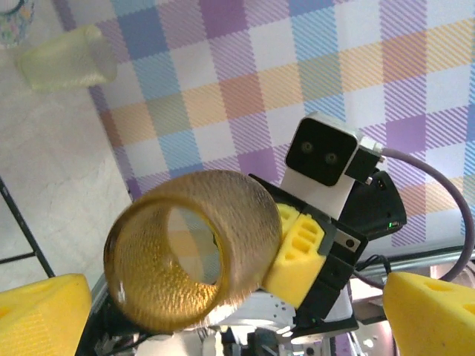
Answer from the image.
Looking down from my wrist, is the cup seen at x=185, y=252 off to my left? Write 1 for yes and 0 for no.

1

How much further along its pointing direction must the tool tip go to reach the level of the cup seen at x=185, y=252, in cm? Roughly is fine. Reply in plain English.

The cup seen at x=185, y=252 lies ahead of the gripper tips, along the gripper axis, by 3 cm.

